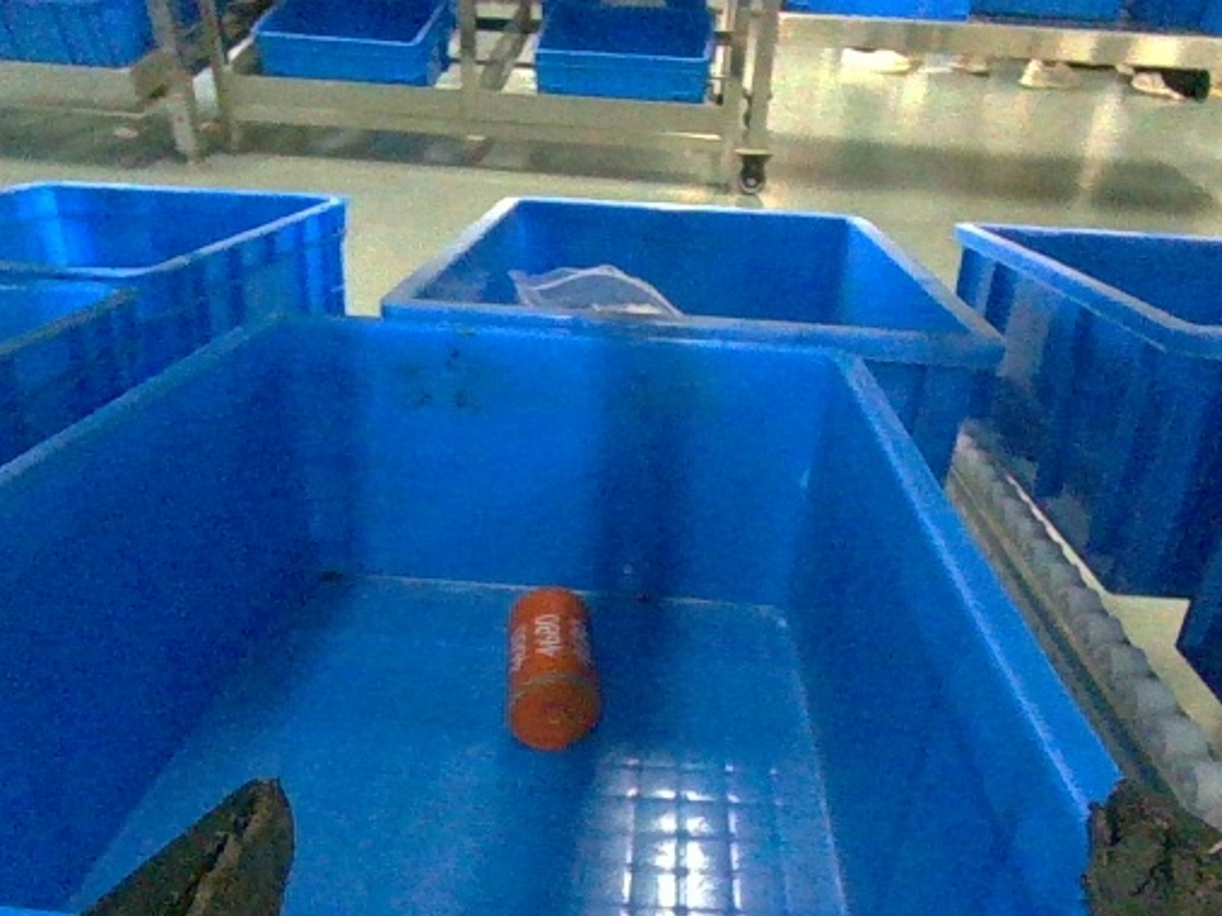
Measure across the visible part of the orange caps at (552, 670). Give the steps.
True size ≈ 4.2 cm
Endpoints: (509, 670), (596, 670)
Size in the image = 596 − 509 = 87 px
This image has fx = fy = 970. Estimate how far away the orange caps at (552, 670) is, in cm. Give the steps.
Distance from the camera = focal length × true size ÷ size in the image = 970 × 4.2 ÷ 87 = 46.8 cm
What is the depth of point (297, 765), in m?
0.45
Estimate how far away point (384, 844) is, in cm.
41.3
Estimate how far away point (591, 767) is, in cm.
45.5
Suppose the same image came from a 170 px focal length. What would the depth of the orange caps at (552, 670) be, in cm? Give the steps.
Distance from the camera = focal length × true size ÷ size in the image = 170 × 4.2 ÷ 87 = 8.2 cm
